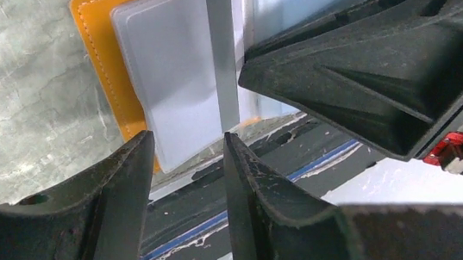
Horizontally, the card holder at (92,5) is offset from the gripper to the left.
